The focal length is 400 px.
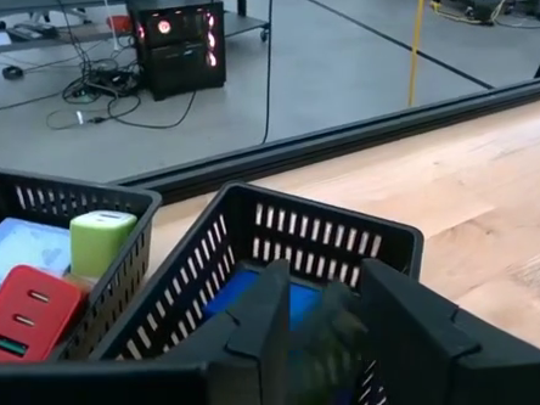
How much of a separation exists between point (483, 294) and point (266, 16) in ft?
11.309

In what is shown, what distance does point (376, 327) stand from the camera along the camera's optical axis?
0.089m

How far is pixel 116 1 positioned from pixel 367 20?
2257 mm

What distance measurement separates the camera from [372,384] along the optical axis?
0.173 meters

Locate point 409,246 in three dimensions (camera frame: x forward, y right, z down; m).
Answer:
(0.196, 0.071, 0.022)

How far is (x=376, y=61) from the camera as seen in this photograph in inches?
108.41

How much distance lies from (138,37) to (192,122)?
541 millimetres

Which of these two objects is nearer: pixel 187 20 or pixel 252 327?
pixel 252 327

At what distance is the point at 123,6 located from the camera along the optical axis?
2.384 metres

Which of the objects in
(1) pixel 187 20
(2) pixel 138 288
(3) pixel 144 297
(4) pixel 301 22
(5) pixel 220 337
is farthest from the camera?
(4) pixel 301 22

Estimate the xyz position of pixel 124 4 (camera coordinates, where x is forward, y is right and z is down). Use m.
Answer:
(2.171, -0.791, -1.081)

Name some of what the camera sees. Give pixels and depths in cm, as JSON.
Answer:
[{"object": "black frame rail", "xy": [381, 127], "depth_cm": 35.7}]

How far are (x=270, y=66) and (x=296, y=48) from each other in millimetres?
408

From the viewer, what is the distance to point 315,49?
2.908 m

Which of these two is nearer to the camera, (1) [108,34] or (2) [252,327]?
(2) [252,327]

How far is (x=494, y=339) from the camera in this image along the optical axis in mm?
60

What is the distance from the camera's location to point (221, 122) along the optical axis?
6.789 feet

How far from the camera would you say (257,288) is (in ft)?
0.278
